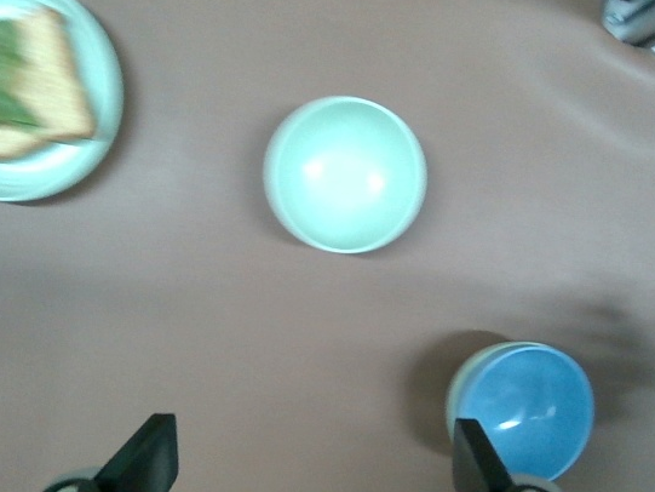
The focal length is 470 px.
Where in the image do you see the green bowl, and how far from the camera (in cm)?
(343, 175), 45.9 cm

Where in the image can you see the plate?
(104, 80)

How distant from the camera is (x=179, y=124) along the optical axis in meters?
0.46

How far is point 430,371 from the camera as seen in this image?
18.74 inches

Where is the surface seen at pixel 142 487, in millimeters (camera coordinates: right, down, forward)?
(-50, 65, 125)

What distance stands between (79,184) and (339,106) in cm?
25.7

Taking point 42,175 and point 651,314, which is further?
point 651,314

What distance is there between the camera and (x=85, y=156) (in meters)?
0.44

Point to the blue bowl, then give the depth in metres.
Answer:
[523,408], 0.462 metres

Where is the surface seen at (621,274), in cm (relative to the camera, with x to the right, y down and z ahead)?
(31.2, 3.0, 48.2)

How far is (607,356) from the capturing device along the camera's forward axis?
48.5 cm

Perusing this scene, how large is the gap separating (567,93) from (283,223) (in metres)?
0.32

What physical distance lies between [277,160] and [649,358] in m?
0.44

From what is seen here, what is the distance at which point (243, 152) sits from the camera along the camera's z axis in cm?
46.1

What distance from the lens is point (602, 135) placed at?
1.562 feet

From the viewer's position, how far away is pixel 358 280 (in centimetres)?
47.0

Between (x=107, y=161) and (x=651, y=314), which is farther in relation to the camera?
(x=651, y=314)

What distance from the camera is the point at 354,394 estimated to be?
1.550 feet

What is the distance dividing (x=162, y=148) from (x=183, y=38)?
10.5 cm
